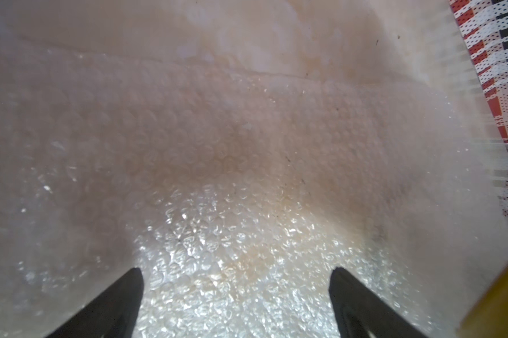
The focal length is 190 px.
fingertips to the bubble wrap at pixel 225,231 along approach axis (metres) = 0.038
